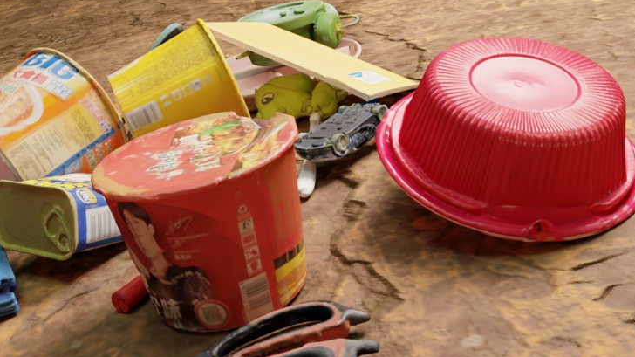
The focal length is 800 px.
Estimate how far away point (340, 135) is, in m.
0.706
